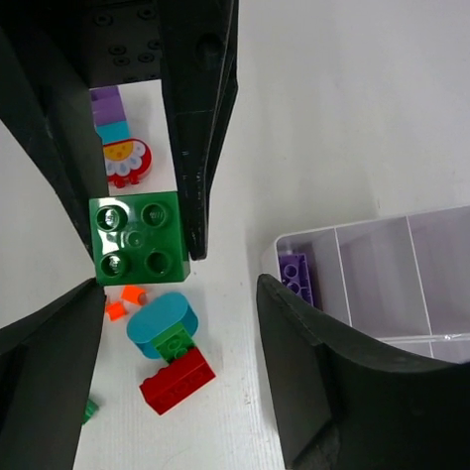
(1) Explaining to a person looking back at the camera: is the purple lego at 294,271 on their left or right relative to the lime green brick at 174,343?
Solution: left
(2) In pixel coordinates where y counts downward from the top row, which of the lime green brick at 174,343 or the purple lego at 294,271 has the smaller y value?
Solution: the purple lego
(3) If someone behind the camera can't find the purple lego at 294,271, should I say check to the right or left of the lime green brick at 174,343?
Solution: right
